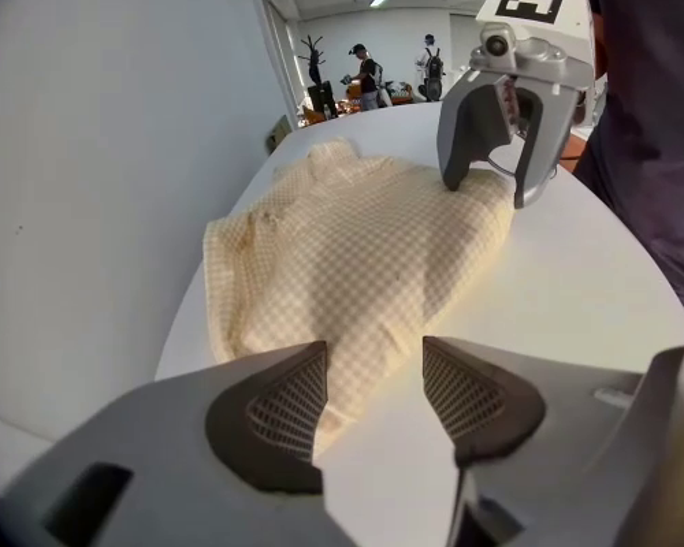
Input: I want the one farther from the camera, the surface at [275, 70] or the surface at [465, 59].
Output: The surface at [465, 59]
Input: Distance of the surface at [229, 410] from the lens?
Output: Approximately 5.4 cm
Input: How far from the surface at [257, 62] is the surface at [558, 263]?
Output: Approximately 145.1 cm
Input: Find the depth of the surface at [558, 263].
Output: Approximately 13.3 cm
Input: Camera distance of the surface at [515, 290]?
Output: Approximately 13.9 cm
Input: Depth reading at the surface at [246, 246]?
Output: Approximately 24.8 cm
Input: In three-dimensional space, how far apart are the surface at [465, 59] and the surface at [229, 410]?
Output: Approximately 604.8 cm
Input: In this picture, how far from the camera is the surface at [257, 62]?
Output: Approximately 74.7 cm
